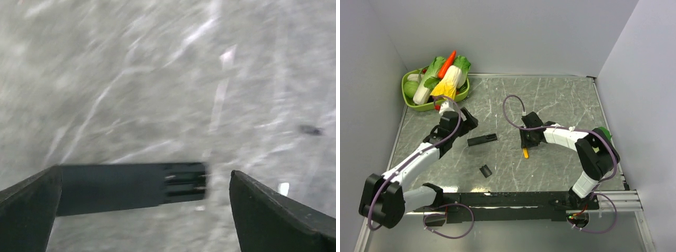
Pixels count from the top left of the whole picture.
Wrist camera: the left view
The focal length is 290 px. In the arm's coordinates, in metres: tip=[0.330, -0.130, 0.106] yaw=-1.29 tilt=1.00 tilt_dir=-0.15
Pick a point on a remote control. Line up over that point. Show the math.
Remote control: at (129, 188)
Going straight down, the gripper lands at: (85, 162)
Error right in the image ≈ 0.036 m
Error up in the image ≈ -0.022 m
Image right, in the arm's axes = (cos(yaw), sin(yaw)) = (cos(-1.29), sin(-1.29)) = (0.277, -0.961)
Image up, in the arm's axes = (-sin(yaw), cos(yaw)) = (0.961, 0.277)
Move = error right × image right + error up × image up = 0.036 × (0.277, -0.961) + (-0.022) × (0.961, 0.277) = (-0.011, -0.041) m
Target = tip + move = (0.330, -0.130) + (-0.011, -0.041) = (0.319, -0.171) m
Length of the move = √((-0.011)² + (-0.041)²) = 0.042 m
Lined up to begin with (within 0.02 m)? 0.042 ≥ 0.02, so no
